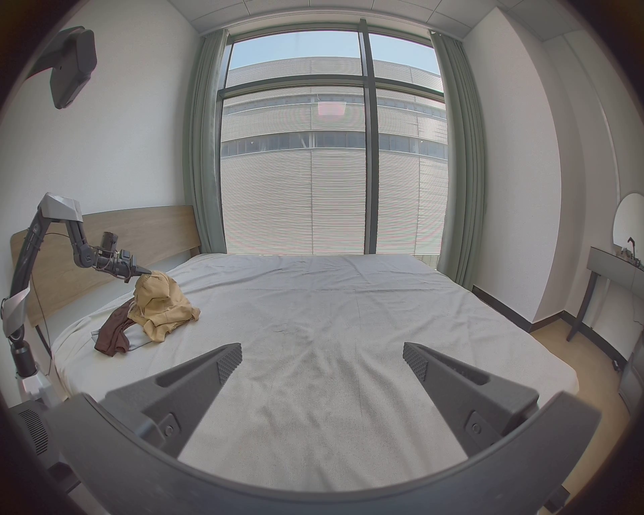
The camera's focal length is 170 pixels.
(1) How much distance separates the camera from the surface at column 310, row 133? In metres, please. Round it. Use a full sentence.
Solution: The camera sees the surface at column 310, row 133 at a depth of 1.4 m.
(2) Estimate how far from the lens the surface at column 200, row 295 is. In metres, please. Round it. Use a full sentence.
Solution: The surface at column 200, row 295 appears at a camera distance of 0.7 m.
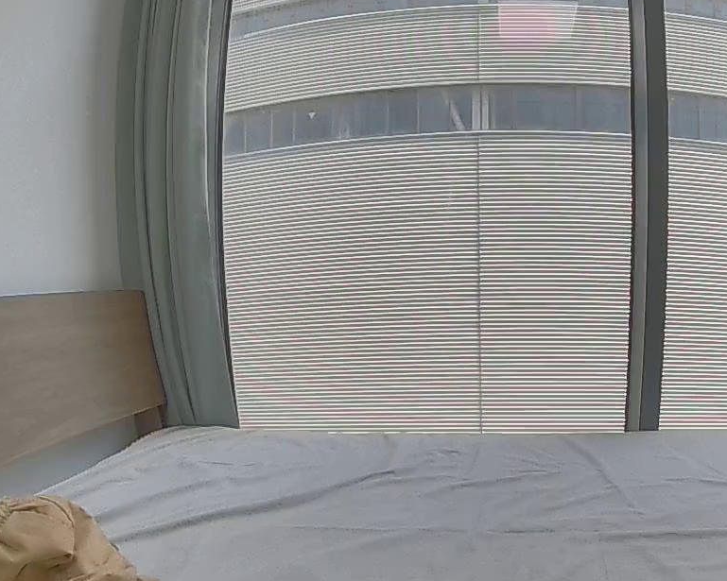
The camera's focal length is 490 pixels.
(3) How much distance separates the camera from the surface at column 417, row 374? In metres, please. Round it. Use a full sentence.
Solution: The camera sees the surface at column 417, row 374 at a depth of 1.6 m.
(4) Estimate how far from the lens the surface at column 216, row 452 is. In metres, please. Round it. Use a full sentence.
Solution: The surface at column 216, row 452 appears at a camera distance of 1.4 m.
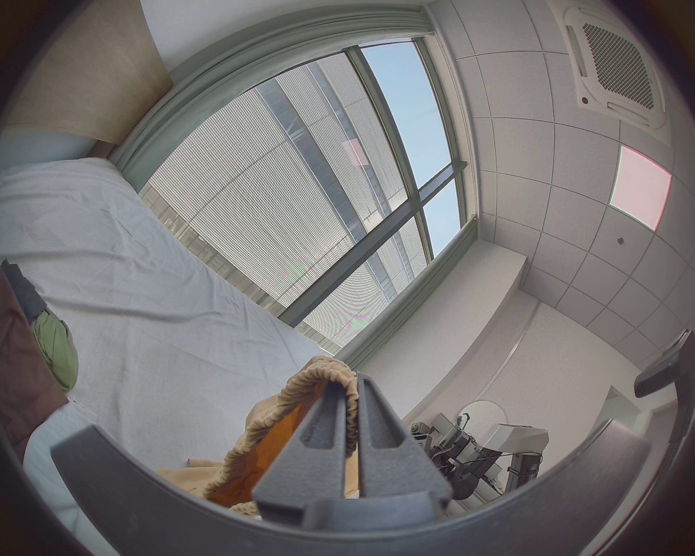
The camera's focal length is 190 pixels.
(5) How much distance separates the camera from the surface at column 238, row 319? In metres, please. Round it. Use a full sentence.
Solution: The camera sees the surface at column 238, row 319 at a depth of 0.8 m.
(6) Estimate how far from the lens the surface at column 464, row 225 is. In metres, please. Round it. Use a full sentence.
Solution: The surface at column 464, row 225 appears at a camera distance of 2.2 m.
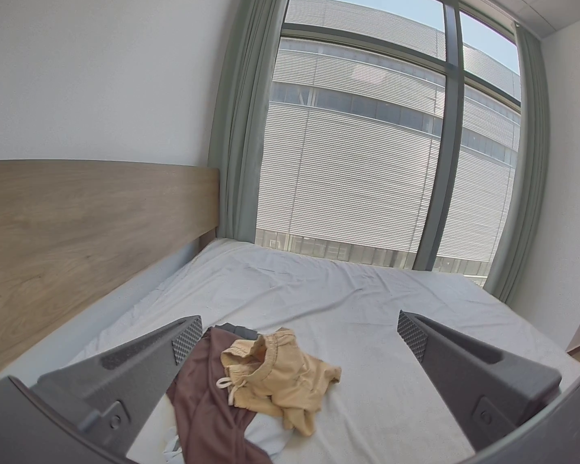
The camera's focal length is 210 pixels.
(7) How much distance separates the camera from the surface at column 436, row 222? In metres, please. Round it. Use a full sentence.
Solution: The camera sees the surface at column 436, row 222 at a depth of 1.4 m.
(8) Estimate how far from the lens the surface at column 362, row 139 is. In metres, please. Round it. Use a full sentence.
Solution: The surface at column 362, row 139 appears at a camera distance of 1.4 m.
